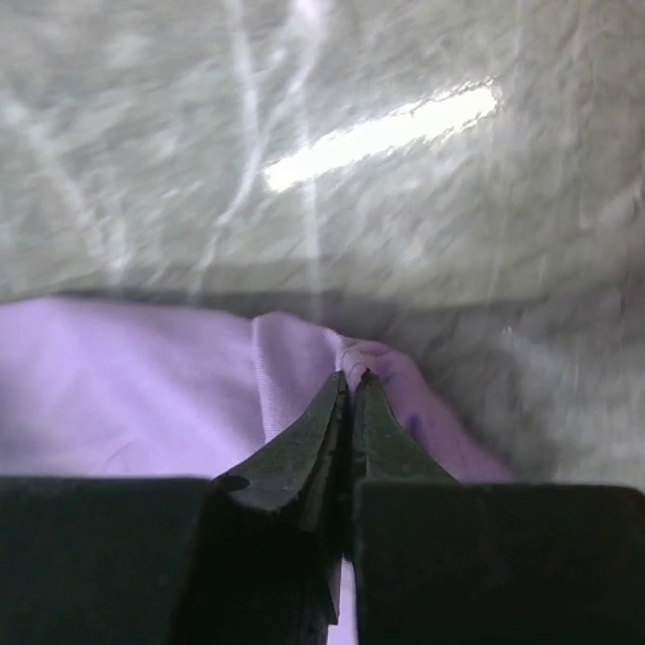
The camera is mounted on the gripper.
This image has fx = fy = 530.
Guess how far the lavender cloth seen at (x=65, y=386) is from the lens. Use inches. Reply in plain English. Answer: Maybe 11.4 inches.
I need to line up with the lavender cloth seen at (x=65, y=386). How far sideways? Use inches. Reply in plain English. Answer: For the lavender cloth seen at (x=65, y=386): 6.5 inches left.
